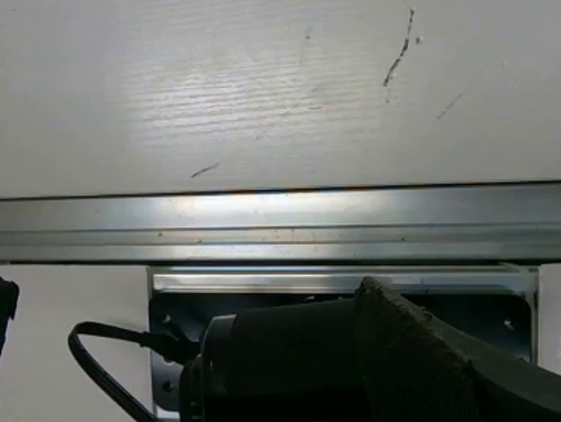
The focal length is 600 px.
Point to a metal rail, then give the depth in inches. It may not be in the frame, in which case answer "None". -> (294,222), 13.1 inches
